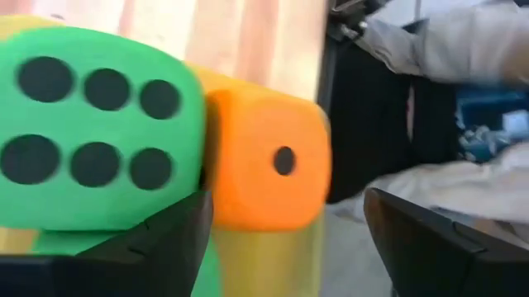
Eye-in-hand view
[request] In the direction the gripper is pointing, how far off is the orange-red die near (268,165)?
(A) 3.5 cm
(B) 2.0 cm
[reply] (A)
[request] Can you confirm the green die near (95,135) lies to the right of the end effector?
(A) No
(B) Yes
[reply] (A)
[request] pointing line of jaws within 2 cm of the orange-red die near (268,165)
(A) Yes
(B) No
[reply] (A)
